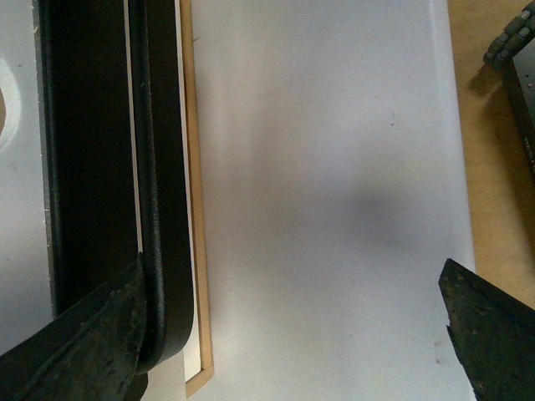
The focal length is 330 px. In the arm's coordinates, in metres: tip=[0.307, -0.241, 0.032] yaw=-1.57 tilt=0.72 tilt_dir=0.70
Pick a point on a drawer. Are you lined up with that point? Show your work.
Drawer: at (17, 251)
Going straight down, the gripper lands at: (378, 240)
Gap right in the image ≈ -0.070 m
Gap up in the image ≈ 0.006 m (measured parallel to the ground, though from here the point appears below the landing spot)
Image right, in the arm's axes = (cos(yaw), sin(yaw)) = (cos(-1.57), sin(-1.57)) = (0.001, -1.000)
Image up, in the arm's axes = (-sin(yaw), cos(yaw)) = (1.000, 0.001)
Move = gap right × image right + gap up × image up = -0.070 × (0.001, -1.000) + 0.006 × (1.000, 0.001) = (0.006, 0.070) m
New position = tip + move = (0.307, -0.241) + (0.006, 0.070) = (0.313, -0.171) m
Distance to move = √(0.006² + 0.070²) = 0.070 m
Lined up (within 0.02 m)? 0.070 ≥ 0.02, so no
